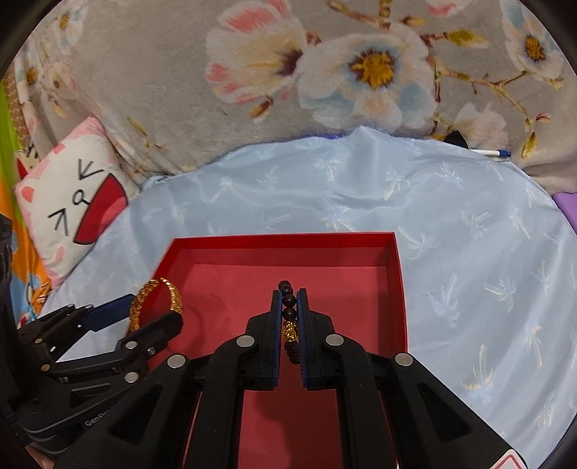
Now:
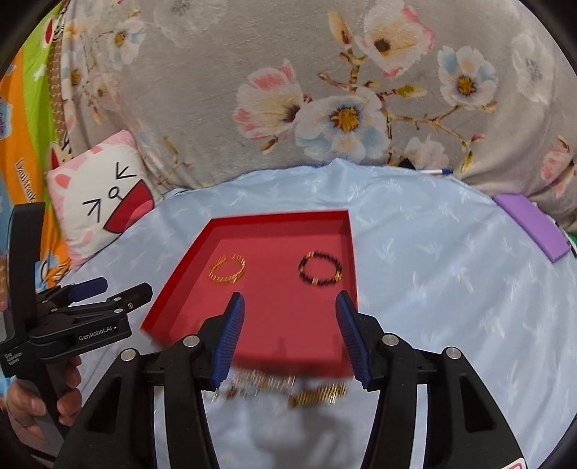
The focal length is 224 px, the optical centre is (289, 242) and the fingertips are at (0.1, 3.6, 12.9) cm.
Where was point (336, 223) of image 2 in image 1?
[377, 251]
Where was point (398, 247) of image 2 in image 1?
[463, 290]
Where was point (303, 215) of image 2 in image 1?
[324, 238]
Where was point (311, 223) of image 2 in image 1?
[338, 250]
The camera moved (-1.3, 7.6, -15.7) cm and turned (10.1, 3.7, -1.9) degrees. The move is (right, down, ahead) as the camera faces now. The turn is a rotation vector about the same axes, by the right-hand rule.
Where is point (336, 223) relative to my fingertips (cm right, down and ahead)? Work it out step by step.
In image 1: (377, 251)
Lens distortion: small
Without the rotation = (377, 251) rotated by (-10.1, -3.7, 1.9) degrees = (362, 293)
Disparity in y = 293 − 223 = 70 px
Pixels from centre = 293 − 242 = 51 px
Depth = (focal length × move down − pixels from centre × move ahead) / disparity = (224 × 7.6 − 51 × (-15.7)) / 70 = (1702.4 − (-800.7)) / 70 = 2503.1 / 70 = 35.8 cm
Right of the camera = (x − centre x) × depth / focal length = (336 − 289) × 35.8 / 224 = 7.5 cm
Down from the camera = (y − centre y) × depth / focal length = (223 − 242) × 35.8 / 224 = -3.0 cm
From the fingertips = (right, down, depth) − fingertips = (7.5, -3.0, 35.8) − (0.1, 3.6, 12.9) = (7.4, -6.6, 22.9) cm
Between the fingers? no
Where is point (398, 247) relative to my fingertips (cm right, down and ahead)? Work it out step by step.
In image 1: (463, 290)
Lens distortion: too large to triangulate
Estimated depth ≈ 32.5 cm
Right of the camera ≈ 17.2 cm
Down from the camera ≈ 0.7 cm
From the fingertips = (right, down, depth) − fingertips = (17.2, 0.7, 32.5) − (0.1, 3.6, 12.9) = (17.1, -2.9, 19.6) cm
Between the fingers? no
